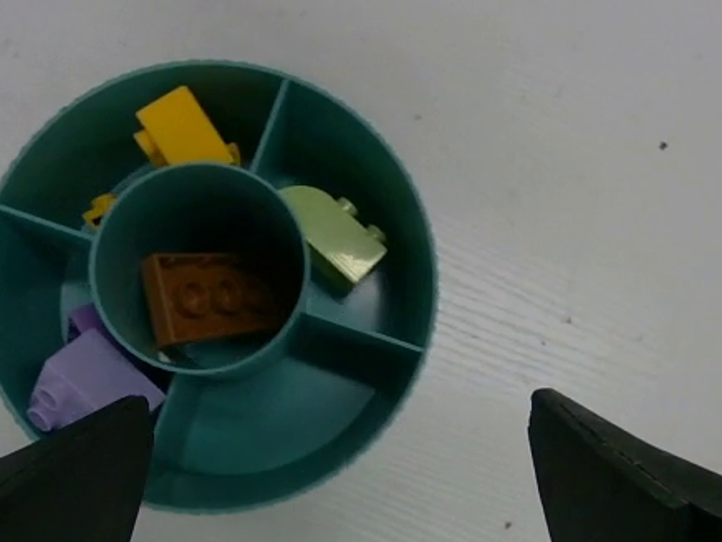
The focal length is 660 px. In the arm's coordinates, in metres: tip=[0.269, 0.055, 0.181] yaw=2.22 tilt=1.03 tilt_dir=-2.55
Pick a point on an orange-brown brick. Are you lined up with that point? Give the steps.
Orange-brown brick: at (202, 297)
Where the gripper would land, going straight down: (319, 415)
Error right in the picture ≈ -0.044 m
Error up in the picture ≈ 0.042 m
Picture right, in the arm's axes = (cos(yaw), sin(yaw)) = (cos(2.22), sin(2.22)) = (-0.605, 0.797)
Picture up, in the arm's axes = (-sin(yaw), cos(yaw)) = (-0.797, -0.605)
Move = error right * picture right + error up * picture up = -0.044 * (-0.605, 0.797) + 0.042 * (-0.797, -0.605) = (-0.007, -0.060) m
Target = tip + move = (0.269, 0.055) + (-0.007, -0.060) = (0.262, -0.005) m
Length of the move = sqrt((-0.007)^2 + (-0.060)^2) = 0.060 m
Lined up (within 0.02 m)? 0.060 >= 0.02, so no
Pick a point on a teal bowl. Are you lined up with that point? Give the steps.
Teal bowl: at (262, 416)
Where the gripper would land, going straight down: (319, 415)
Error right in the picture ≈ -0.024 m
Error up in the picture ≈ 0.000 m
Picture right, in the arm's axes = (cos(yaw), sin(yaw)) = (cos(2.22), sin(2.22)) = (-0.605, 0.797)
Picture up, in the arm's axes = (-sin(yaw), cos(yaw)) = (-0.797, -0.605)
Move = error right * picture right + error up * picture up = -0.024 * (-0.605, 0.797) + 0.000 * (-0.797, -0.605) = (0.015, -0.019) m
Target = tip + move = (0.269, 0.055) + (0.015, -0.019) = (0.284, 0.036) m
Length of the move = sqrt(0.015^2 + (-0.019)^2) = 0.024 m
Lined up (within 0.02 m)? 0.024 >= 0.02, so no
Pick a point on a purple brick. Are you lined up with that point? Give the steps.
Purple brick: at (88, 375)
Where the gripper would land, going straight down: (319, 415)
Error right in the picture ≈ -0.072 m
Error up in the picture ≈ 0.012 m
Picture right, in the arm's axes = (cos(yaw), sin(yaw)) = (cos(2.22), sin(2.22)) = (-0.605, 0.797)
Picture up, in the arm's axes = (-sin(yaw), cos(yaw)) = (-0.797, -0.605)
Move = error right * picture right + error up * picture up = -0.072 * (-0.605, 0.797) + 0.012 * (-0.797, -0.605) = (0.034, -0.065) m
Target = tip + move = (0.269, 0.055) + (0.034, -0.065) = (0.303, -0.010) m
Length of the move = sqrt(0.034^2 + (-0.065)^2) = 0.073 m
Lined up (within 0.02 m)? 0.073 >= 0.02, so no
